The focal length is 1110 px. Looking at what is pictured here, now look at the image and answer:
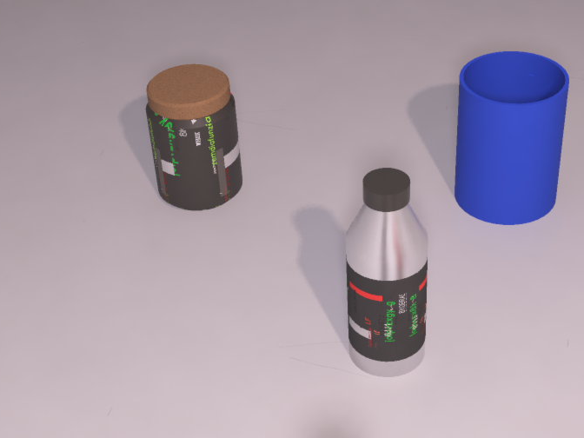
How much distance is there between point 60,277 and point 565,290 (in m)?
0.389

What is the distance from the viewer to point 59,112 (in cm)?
107.1

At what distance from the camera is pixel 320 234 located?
0.897 meters

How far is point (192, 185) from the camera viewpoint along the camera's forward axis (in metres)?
0.908

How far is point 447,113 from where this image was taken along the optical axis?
103.1cm

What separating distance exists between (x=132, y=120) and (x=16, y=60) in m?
0.189

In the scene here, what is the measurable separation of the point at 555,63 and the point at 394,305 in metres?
0.269

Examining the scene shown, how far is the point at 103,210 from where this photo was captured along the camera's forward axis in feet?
3.080

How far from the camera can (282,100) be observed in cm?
106.6

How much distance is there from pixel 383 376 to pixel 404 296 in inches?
2.87

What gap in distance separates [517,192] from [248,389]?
0.273 m

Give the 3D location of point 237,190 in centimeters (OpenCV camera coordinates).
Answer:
(-4.6, -2.4, 93.7)

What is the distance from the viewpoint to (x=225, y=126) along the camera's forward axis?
89.1 centimetres

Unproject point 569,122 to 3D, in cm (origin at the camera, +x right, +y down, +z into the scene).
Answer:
(25.2, -8.7, 100.7)

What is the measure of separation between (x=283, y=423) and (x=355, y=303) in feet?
0.306

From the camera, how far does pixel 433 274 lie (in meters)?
0.850

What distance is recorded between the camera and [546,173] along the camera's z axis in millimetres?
872

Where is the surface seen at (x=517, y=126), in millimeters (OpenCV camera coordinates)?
(170, -70, 836)
